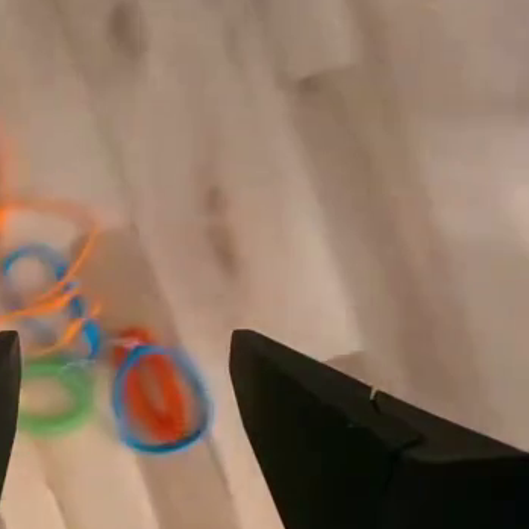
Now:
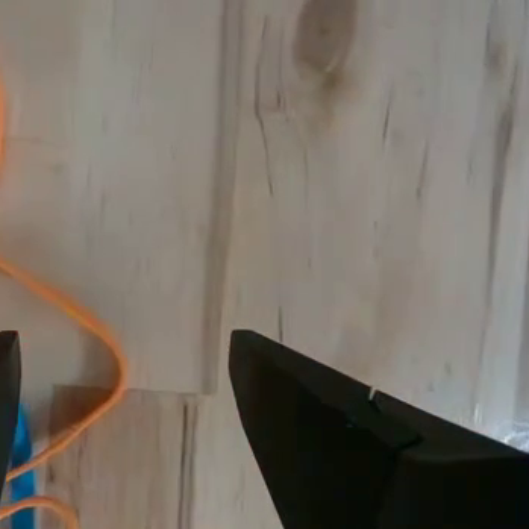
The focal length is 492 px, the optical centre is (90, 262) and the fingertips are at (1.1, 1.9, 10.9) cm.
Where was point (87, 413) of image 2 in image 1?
[82, 249]
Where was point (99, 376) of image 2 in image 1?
[84, 232]
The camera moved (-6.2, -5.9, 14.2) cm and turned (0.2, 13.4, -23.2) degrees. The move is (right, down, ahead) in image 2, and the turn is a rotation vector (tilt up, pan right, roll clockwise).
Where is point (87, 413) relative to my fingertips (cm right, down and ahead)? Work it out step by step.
Same point in image 1: (82, 249)
Lens distortion: small
Corrected for the turn = (82, 249) rotated by (-0.2, -13.4, 23.2) degrees = (-27, 225)
Disparity in y = 225 - 413 = -188 px
Pixels from centre = 225 - 262 = -37 px
Depth = (focal length * move down - pixels from centre * move ahead) / disparity = (492 * (-5.9) - (-37) * 14.2) / (-188) = (-2902.8 - (-525.4)) / (-188) = -2377.4 / (-188) = 12.6 cm
Right of the camera = (x - centre x) * depth / focal length = (87 - 90) * 12.6 / 492 = -0.1 cm
Down from the camera = (y - centre y) * depth / focal length = (413 - 262) * 12.6 / 492 = 3.9 cm
Offset = (right, down, depth) - fingertips = (-0.1, 3.9, 12.6) - (1.1, 1.9, 10.9) = (-1.2, 2.0, 1.7) cm
Between the fingers? no
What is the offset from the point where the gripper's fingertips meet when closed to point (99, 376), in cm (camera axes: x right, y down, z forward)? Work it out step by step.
Same point in image 1: (84, 232)
Lens distortion: small
Corrected for the turn = (84, 232) rotated by (-0.2, -13.4, 23.2) degrees = (-18, 209)
Disparity in y = 209 - 376 = -167 px
Pixels from centre = 209 - 262 = -53 px
Depth = (focal length * move down - pixels from centre * move ahead) / disparity = (492 * (-5.9) - (-53) * 14.2) / (-167) = (-2902.8 - (-752.6)) / (-167) = -2150.2 / (-167) = 12.9 cm
Right of the camera = (x - centre x) * depth / focal length = (99 - 90) * 12.9 / 492 = 0.2 cm
Down from the camera = (y - centre y) * depth / focal length = (376 - 262) * 12.9 / 492 = 3.0 cm
Offset = (right, down, depth) - fingertips = (0.2, 3.0, 12.9) - (1.1, 1.9, 10.9) = (-0.9, 1.1, 2.0) cm
Between the fingers? maybe
